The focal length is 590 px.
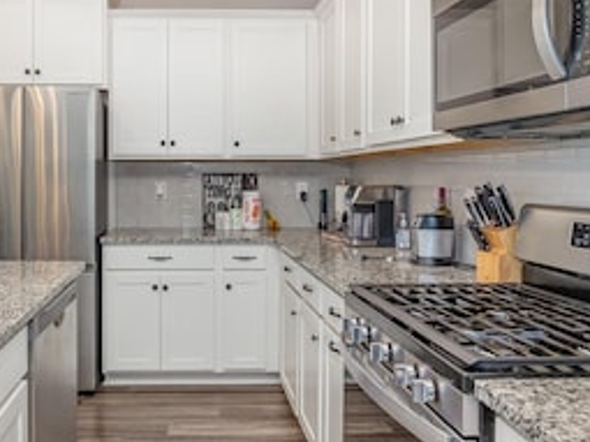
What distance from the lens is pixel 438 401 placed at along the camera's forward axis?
1206 millimetres

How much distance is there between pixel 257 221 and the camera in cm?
391

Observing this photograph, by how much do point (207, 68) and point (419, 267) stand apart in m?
1.99

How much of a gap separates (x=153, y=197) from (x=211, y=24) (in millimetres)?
1238

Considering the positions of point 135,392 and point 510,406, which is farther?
point 135,392

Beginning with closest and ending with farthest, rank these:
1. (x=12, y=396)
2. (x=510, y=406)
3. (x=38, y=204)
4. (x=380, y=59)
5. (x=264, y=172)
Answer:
(x=510, y=406), (x=12, y=396), (x=380, y=59), (x=38, y=204), (x=264, y=172)

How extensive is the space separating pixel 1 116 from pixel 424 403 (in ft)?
9.48

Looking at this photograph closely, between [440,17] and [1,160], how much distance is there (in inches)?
100

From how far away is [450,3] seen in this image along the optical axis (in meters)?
1.69

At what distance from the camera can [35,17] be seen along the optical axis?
11.0ft

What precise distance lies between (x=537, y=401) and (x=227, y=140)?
9.83ft

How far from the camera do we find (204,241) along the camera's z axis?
11.3 ft

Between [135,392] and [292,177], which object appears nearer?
[135,392]

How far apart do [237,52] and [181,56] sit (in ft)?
1.18

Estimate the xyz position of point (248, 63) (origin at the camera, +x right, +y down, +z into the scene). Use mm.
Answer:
(-325, -1022, 3744)

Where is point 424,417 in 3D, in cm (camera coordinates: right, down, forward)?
(24, 38, 125)

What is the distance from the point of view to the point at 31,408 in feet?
5.46

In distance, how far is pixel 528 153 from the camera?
7.13 feet

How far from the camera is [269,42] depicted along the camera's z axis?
3.75m

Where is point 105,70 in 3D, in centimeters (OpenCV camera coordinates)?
(-120, -94, 349)

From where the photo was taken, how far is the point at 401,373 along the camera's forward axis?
136cm

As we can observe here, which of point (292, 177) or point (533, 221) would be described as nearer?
point (533, 221)

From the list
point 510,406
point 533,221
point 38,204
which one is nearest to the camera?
point 510,406
